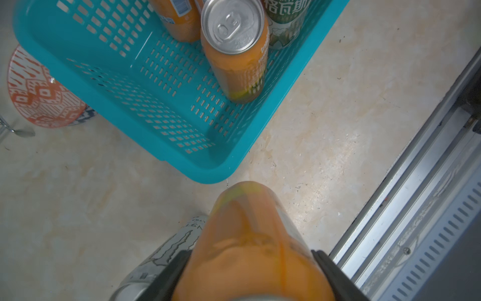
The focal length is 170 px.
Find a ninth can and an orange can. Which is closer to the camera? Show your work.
Ninth can: at (234, 34), depth ≈ 14.4 cm
Orange can: at (179, 16), depth ≈ 20.6 cm
Comparison: 14.4 < 20.6
Closer to the camera: ninth can
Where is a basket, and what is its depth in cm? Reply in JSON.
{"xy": [106, 47], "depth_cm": 22.6}
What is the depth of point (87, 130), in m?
0.268
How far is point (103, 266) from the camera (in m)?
0.273
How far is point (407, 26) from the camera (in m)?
0.247
